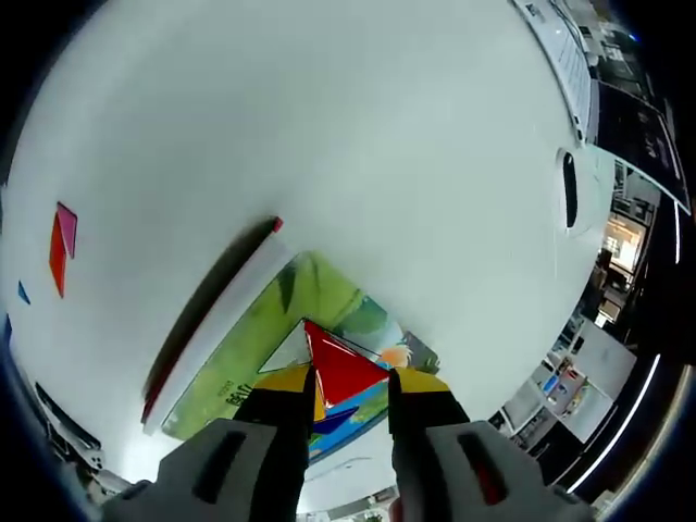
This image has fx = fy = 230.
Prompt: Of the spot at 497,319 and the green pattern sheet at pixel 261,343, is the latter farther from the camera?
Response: No.

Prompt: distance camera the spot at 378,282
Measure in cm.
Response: Roughly 14.2 cm.

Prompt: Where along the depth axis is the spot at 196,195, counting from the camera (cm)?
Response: Roughly 8.8 cm.

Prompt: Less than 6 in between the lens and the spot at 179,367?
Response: Yes.

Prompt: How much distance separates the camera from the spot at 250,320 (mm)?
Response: Roughly 98 mm.

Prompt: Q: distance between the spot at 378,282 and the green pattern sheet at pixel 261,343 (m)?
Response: Roughly 0.078 m.

